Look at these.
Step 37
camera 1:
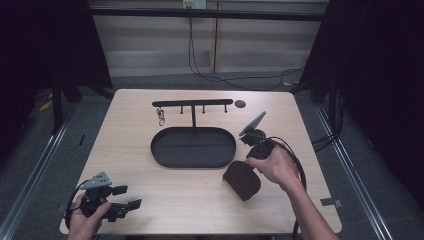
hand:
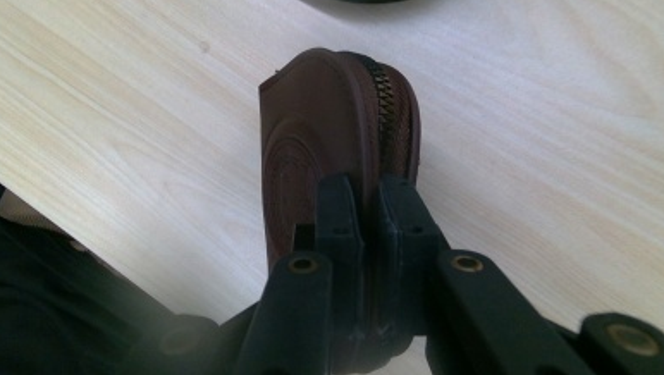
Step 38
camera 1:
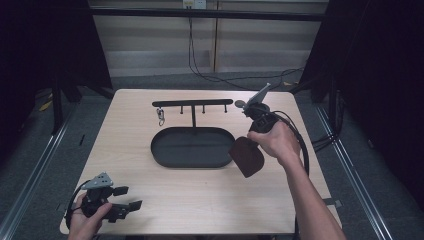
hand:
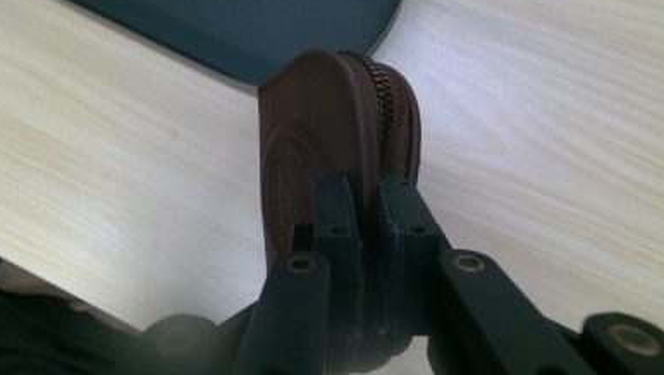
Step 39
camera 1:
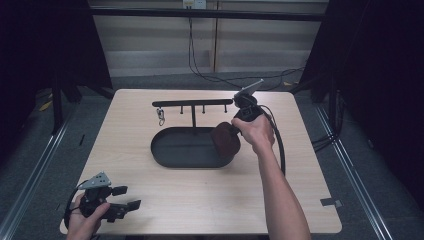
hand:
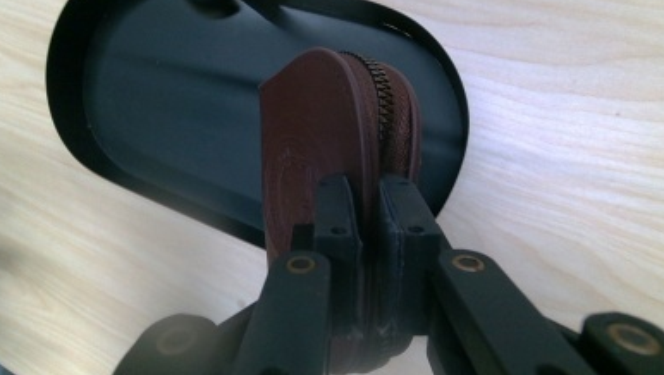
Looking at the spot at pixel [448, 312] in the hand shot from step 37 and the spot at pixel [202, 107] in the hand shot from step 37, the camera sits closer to the spot at pixel [448, 312] in the hand shot from step 37.
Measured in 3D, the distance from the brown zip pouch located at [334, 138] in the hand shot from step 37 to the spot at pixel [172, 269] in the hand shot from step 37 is 16.2 centimeters.
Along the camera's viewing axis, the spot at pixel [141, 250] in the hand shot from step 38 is 27.5 centimeters out.
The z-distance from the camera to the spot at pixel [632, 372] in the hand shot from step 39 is 4.9 centimeters.
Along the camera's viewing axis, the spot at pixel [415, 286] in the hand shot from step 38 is 8.1 centimeters out.
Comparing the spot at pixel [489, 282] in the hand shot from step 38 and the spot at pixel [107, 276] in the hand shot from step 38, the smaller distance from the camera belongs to the spot at pixel [489, 282] in the hand shot from step 38.
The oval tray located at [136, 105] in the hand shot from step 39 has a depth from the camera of 27.8 centimeters.
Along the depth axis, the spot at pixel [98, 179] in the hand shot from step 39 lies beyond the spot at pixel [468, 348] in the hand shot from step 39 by 23.3 centimeters.
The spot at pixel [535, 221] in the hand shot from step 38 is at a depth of 24.4 centimeters.
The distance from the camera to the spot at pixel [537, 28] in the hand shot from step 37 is 17.0 centimeters.
